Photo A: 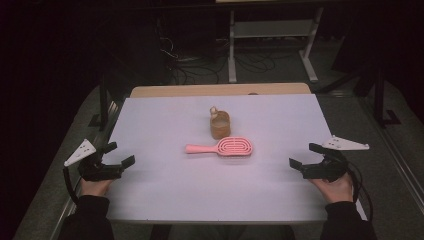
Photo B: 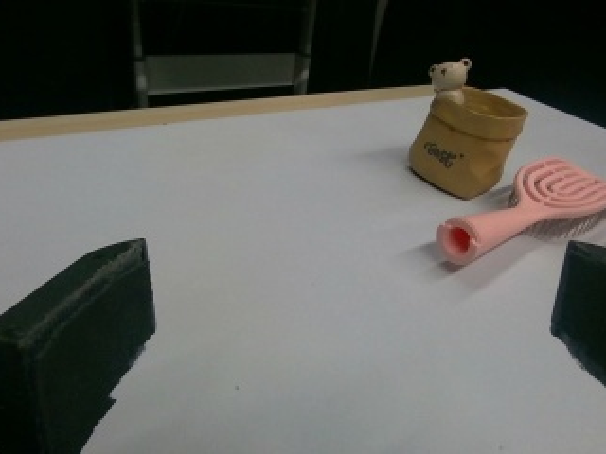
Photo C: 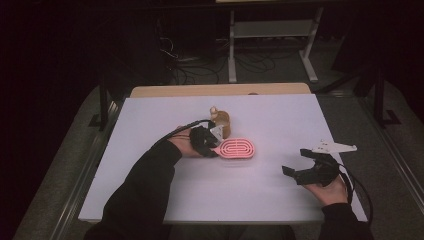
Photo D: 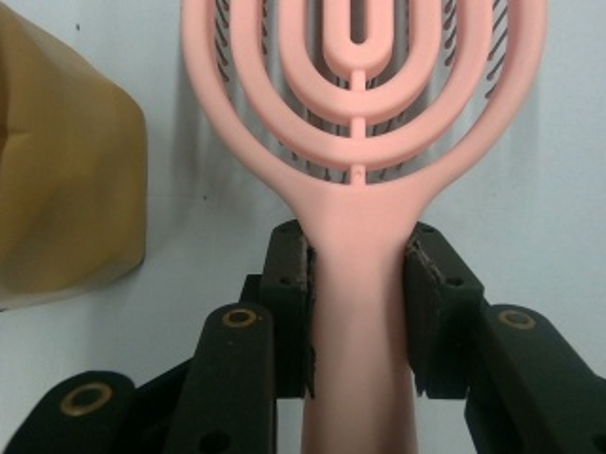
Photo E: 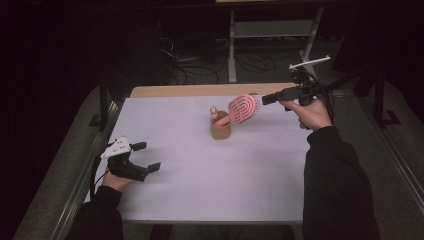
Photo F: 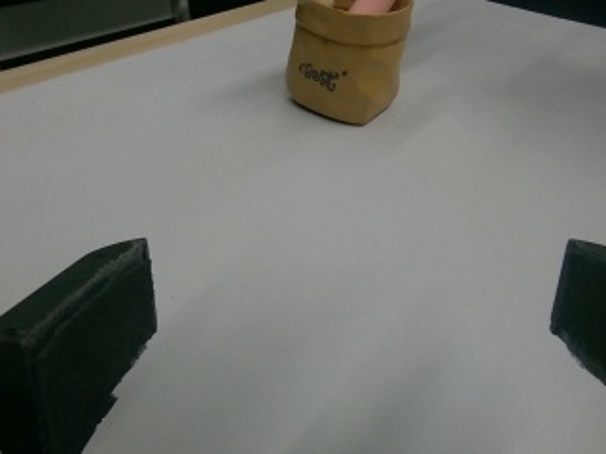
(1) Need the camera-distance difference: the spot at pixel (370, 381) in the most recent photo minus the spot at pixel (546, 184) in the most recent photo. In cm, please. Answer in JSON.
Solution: {"estimate_cm": -9.9}
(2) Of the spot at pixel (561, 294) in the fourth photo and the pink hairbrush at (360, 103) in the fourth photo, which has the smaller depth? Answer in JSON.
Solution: {"estimate": "pink hairbrush at (360, 103) in the fourth photo"}
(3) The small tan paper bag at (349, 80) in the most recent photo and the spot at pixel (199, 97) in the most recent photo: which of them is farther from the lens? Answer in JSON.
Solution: {"estimate": "spot at pixel (199, 97) in the most recent photo"}
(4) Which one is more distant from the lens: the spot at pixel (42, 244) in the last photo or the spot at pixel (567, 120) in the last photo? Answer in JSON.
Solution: {"estimate": "spot at pixel (567, 120) in the last photo"}
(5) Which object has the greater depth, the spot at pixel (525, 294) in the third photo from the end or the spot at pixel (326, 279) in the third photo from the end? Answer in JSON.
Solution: {"estimate": "spot at pixel (525, 294) in the third photo from the end"}
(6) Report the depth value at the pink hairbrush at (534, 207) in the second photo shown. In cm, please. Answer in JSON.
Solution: {"estimate_cm": 31.1}
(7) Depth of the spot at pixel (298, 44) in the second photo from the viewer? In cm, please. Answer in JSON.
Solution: {"estimate_cm": 192.2}
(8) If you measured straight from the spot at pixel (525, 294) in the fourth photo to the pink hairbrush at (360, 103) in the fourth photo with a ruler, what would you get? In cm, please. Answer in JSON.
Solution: {"estimate_cm": 7.4}
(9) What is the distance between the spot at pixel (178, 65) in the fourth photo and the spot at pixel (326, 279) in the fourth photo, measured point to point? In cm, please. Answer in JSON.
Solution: {"estimate_cm": 9.1}
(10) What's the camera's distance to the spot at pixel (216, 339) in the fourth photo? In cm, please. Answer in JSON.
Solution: {"estimate_cm": 6.2}
